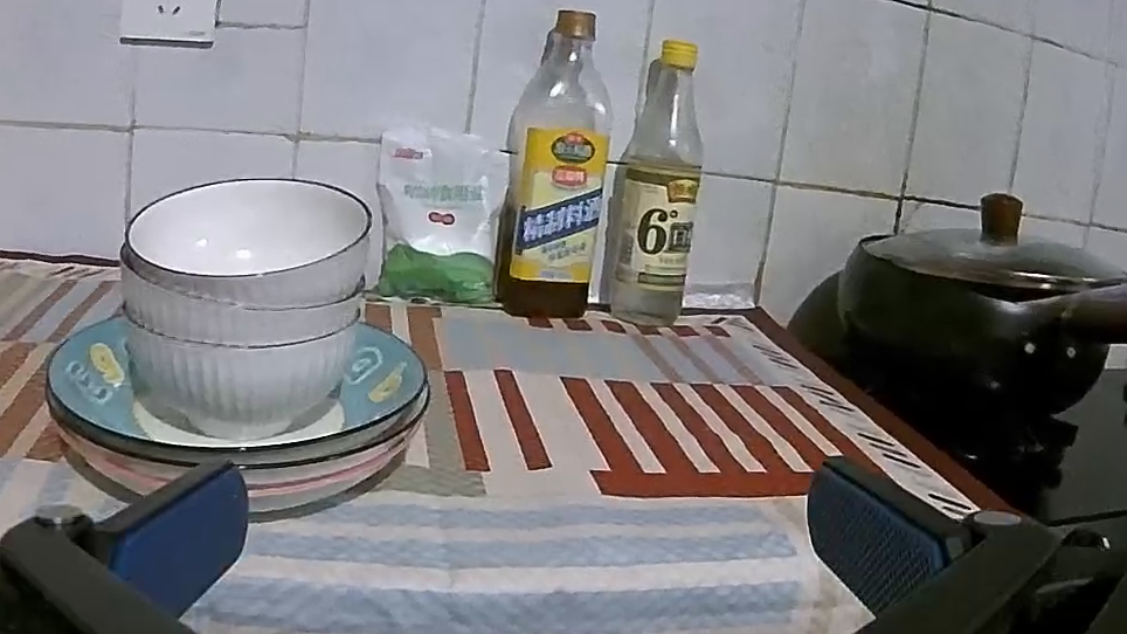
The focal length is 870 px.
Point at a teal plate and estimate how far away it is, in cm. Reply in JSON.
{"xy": [398, 376], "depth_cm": 45.2}
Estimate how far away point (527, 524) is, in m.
0.41
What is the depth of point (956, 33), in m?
0.82
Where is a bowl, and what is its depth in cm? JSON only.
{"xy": [229, 391], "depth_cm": 36.7}
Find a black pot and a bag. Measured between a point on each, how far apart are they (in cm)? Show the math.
Black pot: at (982, 311), depth ~ 60.1 cm
Bag: at (436, 185), depth ~ 74.6 cm
Offset across the image ~ 43.8 cm
Depth offset = 74.6 - 60.1 = 14.5 cm
Distance = sqrt(offset across the image**2 + depth offset**2) = sqrt(43.8**2 + 14.5**2) = 46.1 cm
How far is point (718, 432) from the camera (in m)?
0.55
